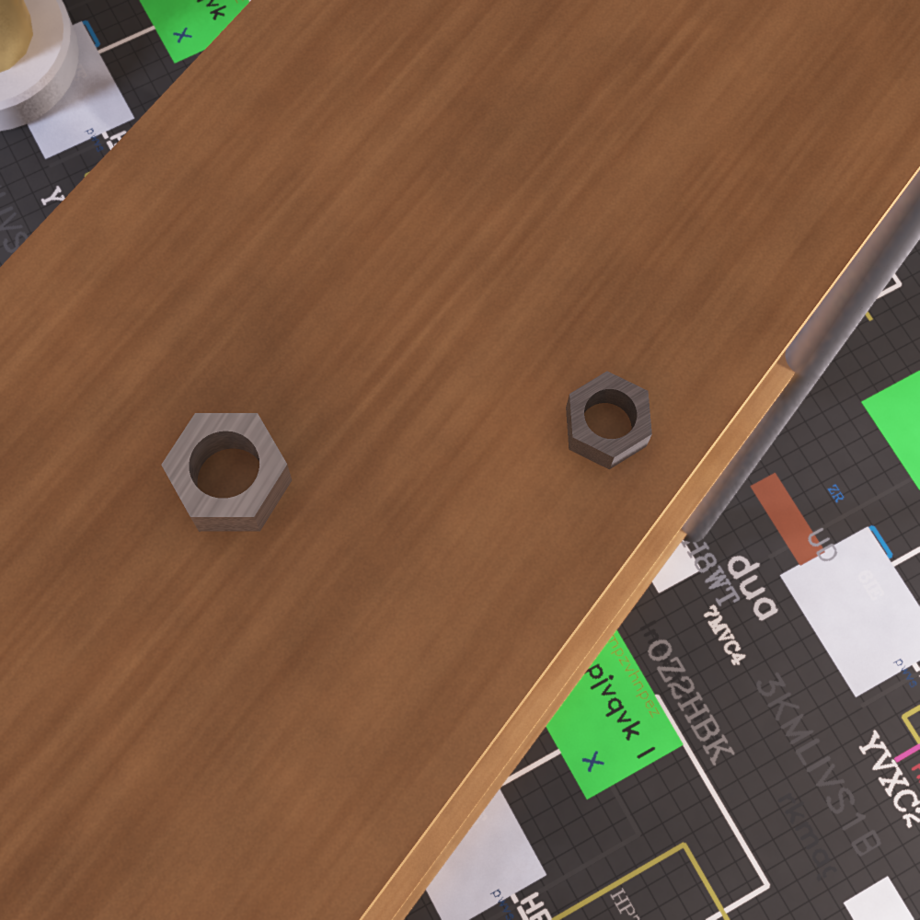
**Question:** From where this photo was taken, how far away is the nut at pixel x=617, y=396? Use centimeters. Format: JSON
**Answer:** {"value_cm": 36.6}

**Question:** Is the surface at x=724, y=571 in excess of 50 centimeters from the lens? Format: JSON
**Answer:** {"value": true}

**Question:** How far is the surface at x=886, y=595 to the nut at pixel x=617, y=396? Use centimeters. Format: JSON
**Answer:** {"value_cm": 69.0}

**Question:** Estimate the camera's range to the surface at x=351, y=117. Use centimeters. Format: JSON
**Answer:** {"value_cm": 39.4}

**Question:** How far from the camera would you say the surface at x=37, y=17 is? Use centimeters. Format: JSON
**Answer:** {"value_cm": 107.9}

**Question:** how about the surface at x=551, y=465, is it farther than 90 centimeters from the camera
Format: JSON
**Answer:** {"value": false}

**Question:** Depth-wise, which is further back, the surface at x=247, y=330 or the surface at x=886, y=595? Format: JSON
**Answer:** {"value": "surface at x=886, y=595"}

